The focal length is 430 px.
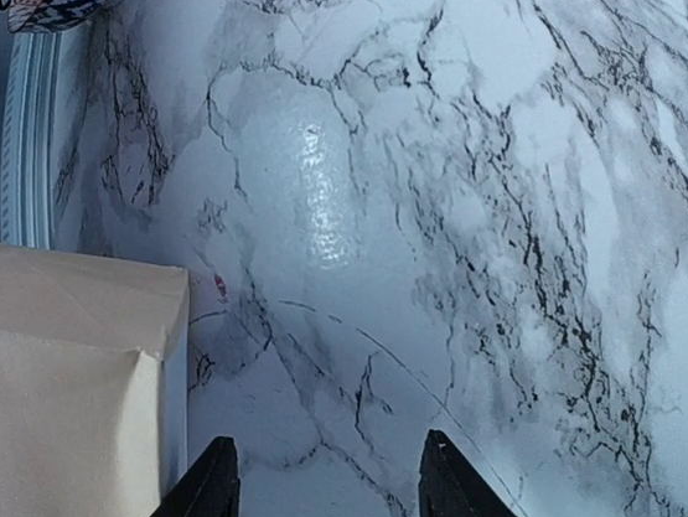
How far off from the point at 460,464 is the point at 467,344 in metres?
0.043

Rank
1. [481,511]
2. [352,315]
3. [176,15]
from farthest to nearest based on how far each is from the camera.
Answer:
[176,15]
[352,315]
[481,511]

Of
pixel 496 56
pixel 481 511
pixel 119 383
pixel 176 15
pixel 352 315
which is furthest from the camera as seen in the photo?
pixel 176 15

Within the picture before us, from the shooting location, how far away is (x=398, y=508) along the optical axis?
12.5 centimetres

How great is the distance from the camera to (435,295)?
0.398ft

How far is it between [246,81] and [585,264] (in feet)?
0.443

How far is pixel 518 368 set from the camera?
110mm

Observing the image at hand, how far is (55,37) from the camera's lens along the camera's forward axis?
25.1 centimetres

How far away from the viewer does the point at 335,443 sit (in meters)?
0.136

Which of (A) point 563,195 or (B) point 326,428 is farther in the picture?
(B) point 326,428

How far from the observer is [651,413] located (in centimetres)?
9.2

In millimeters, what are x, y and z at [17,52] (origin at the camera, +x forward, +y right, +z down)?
(298, -318, -199)

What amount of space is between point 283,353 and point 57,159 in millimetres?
209

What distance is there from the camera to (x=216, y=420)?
0.161 m

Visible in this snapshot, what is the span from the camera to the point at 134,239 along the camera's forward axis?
0.185m

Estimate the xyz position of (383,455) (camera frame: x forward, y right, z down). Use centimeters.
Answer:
(12.8, 1.3, 6.3)

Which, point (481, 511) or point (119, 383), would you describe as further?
point (119, 383)

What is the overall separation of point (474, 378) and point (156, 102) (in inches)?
6.98

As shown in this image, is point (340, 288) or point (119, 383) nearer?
point (119, 383)

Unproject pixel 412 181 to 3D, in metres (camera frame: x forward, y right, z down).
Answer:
(0.124, 0.020, -0.023)

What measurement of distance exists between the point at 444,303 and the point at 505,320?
18 millimetres

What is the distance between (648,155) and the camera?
0.304 feet

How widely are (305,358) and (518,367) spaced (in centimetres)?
6.9
